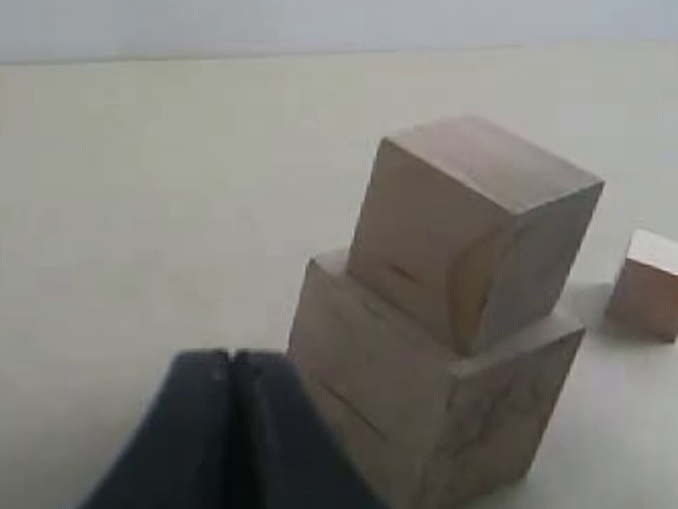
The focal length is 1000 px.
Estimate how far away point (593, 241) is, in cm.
62.7
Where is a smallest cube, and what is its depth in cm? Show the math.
Pixel: (662, 277)
Endpoints: (641, 330), (674, 242)
Size in the image = sqrt((674 - 641)^2 + (330 - 242)^2) = 94 px
Real size: about 5.1 cm
Depth = focal length * real size / size in the image = 1000 * 5.1 / 94 = 54.3 cm
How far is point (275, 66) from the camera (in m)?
0.82
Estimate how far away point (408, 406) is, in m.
0.37
